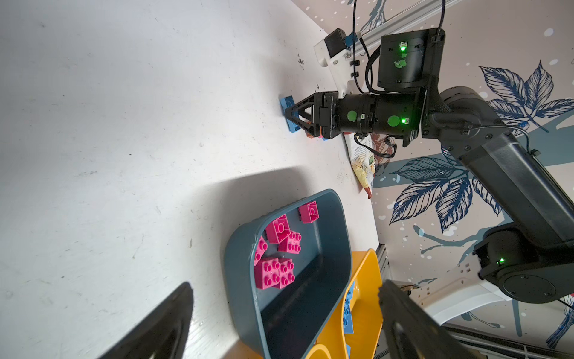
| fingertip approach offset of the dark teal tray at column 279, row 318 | 11 cm |
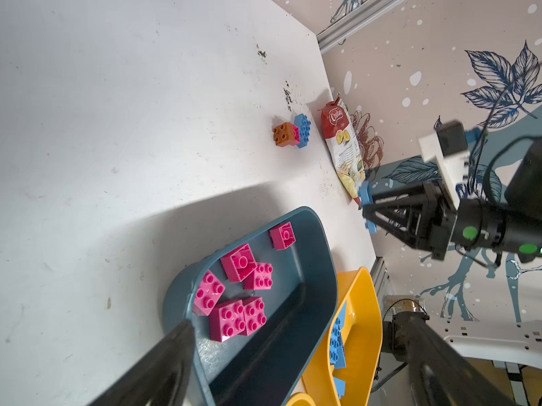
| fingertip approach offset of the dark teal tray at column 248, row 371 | 10 cm |
